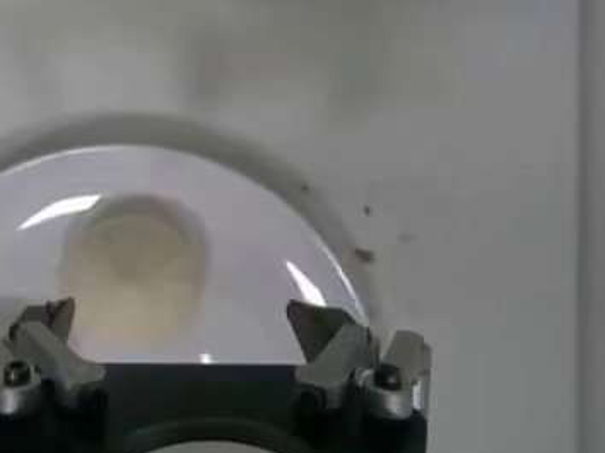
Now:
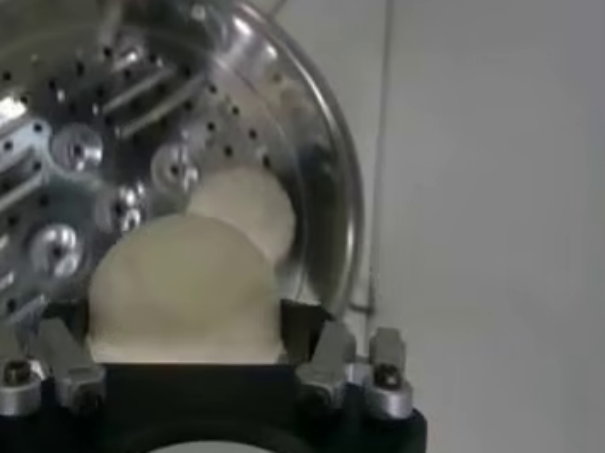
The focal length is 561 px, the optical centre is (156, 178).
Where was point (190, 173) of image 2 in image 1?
out of view
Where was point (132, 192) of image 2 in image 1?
out of view
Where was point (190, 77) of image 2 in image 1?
out of view
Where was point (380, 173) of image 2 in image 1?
out of view
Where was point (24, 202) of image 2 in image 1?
out of view
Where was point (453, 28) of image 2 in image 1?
out of view
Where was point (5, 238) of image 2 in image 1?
out of view
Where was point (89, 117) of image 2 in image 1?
out of view
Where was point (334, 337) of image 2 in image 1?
on the gripper
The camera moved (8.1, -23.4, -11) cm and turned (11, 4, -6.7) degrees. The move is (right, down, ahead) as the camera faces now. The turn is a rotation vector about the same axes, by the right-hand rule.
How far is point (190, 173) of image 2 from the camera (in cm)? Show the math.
Same point in image 1: out of view, so can't triangulate
Depth: about 41.1 cm
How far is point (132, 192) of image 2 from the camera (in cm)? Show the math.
Same point in image 1: out of view, so can't triangulate
Depth: about 40.1 cm
